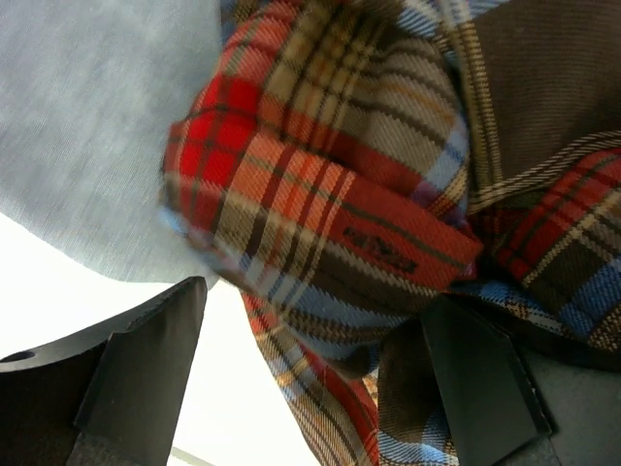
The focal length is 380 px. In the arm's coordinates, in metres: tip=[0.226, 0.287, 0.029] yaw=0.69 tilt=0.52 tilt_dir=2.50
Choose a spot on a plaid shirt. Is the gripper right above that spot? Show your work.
Plaid shirt: pixel (408, 155)
Going straight down, the gripper lands at: (316, 265)
Error right in the image ~ 0.031 m
Error up in the image ~ 0.056 m
Image right, in the arm's axes = (cos(yaw), sin(yaw)) = (cos(0.69), sin(0.69)) = (0.771, 0.637)
Image up, in the arm's axes = (-sin(yaw), cos(yaw)) = (-0.637, 0.771)
Move = error right * image right + error up * image up = 0.031 * (0.771, 0.637) + 0.056 * (-0.637, 0.771) = (-0.012, 0.063) m
Goal = tip + move = (0.226, 0.287) + (-0.012, 0.063) = (0.214, 0.350) m
Length of the move = sqrt((-0.012)**2 + 0.063**2) = 0.064 m
Lined up (within 0.02 m)? 0.064 >= 0.02, so no
